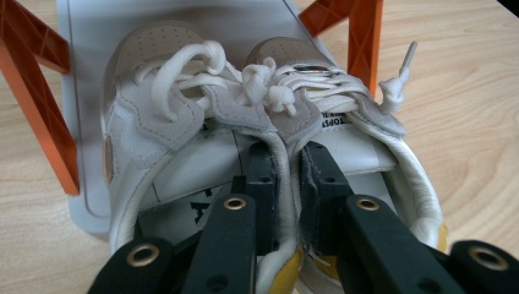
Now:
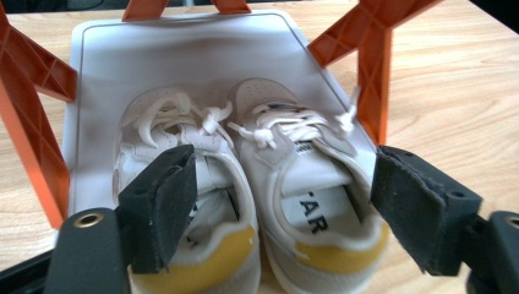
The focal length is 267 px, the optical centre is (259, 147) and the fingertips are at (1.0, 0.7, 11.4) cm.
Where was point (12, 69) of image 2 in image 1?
[14, 38]
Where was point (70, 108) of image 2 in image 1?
[66, 79]
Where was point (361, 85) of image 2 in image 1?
[352, 53]
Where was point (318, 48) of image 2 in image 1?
[310, 17]
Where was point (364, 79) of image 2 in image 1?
[354, 47]
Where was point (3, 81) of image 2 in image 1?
[8, 51]
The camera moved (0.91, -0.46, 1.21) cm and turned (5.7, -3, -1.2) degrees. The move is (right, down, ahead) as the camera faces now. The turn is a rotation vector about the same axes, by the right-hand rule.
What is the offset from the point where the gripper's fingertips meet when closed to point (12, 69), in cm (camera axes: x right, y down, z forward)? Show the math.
In image 1: (14, 38)
Lens distortion: small
With the camera's turn undone = (14, 38) rotated by (-5.7, 3, 1.2) degrees = (48, 67)
Shift in x = 48 - 12 = 36 px
Pixels from centre = 48 - 259 = -211 px
Depth = (focal length · move right - pixels from centre · move ahead) / shift = (267 · 0.91 - (-211) · 1.21) / 36 = (242.97 - (-255.31)) / 36 = 498.28 / 36 = 13.8 cm
Right of the camera ≈ -12.9 cm
Down from the camera ≈ -4.1 cm
From the fingertips = (right, down, depth) - fingertips = (-12.9, -4.1, 13.8) - (1.0, 0.7, 11.4) = (-13.9, -4.8, 2.4) cm
Between the fingers? no
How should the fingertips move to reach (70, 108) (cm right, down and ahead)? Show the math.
In image 1: (66, 79)
Lens distortion: small
With the camera's turn undone = (66, 79) rotated by (-5.7, 3, 1.2) degrees = (91, 105)
Shift in x = 91 - 70 = 21 px
Pixels from centre = 91 - 259 = -168 px
Depth = (focal length · move right - pixels from centre · move ahead) / shift = (267 · 0.91 - (-168) · 1.21) / 21 = (242.97 - (-203.28)) / 21 = 446.25 / 21 = 21.2 cm
Right of the camera ≈ -15.2 cm
Down from the camera ≈ -3.1 cm
From the fingertips = (right, down, depth) - fingertips = (-15.2, -3.1, 21.2) - (1.0, 0.7, 11.4) = (-16.2, -3.8, 9.8) cm
Between the fingers? no
